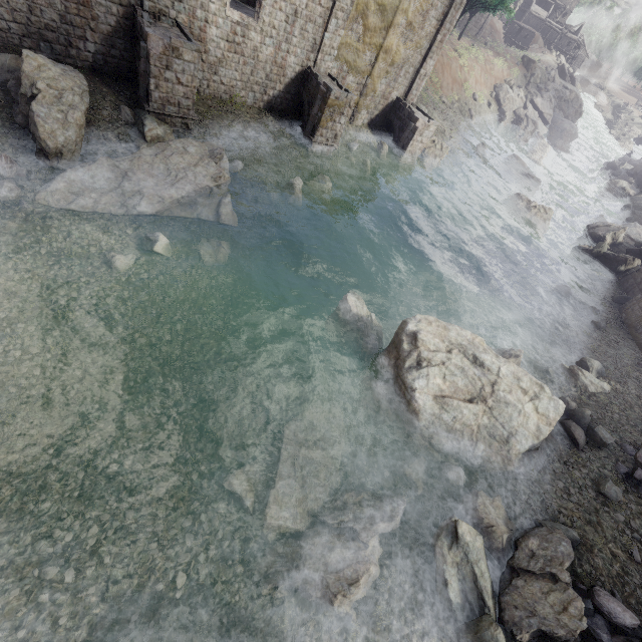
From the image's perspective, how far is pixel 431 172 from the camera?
28156 mm

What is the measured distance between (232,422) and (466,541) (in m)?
7.62

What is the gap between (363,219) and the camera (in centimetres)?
2075

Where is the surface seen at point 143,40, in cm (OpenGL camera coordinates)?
(-776, 1230, -1408)

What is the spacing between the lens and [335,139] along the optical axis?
72.4 ft

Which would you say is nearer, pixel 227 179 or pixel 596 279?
pixel 227 179

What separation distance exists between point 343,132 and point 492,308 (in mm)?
16976

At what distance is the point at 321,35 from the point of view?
19.5 meters

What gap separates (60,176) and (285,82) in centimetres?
1495

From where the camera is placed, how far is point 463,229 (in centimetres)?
2523

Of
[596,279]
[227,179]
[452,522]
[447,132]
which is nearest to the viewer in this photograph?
[452,522]

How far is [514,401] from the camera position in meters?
11.5

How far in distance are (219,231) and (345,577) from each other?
1370 centimetres

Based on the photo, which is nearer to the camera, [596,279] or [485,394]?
[485,394]

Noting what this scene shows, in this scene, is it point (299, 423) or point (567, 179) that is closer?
point (299, 423)

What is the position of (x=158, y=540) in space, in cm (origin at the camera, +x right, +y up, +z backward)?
(-403, -545, -798)

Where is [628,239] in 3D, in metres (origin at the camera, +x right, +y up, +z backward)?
(29.03, 7.72, -30.31)

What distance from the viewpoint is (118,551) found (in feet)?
24.9

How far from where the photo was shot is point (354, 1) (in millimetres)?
18766

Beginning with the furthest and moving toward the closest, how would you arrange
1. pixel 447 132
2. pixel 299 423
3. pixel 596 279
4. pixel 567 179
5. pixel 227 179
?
pixel 567 179 → pixel 447 132 → pixel 596 279 → pixel 227 179 → pixel 299 423

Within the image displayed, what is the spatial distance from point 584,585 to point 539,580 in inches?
78.0

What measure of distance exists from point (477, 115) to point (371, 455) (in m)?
50.0

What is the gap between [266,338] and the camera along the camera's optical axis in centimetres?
1298
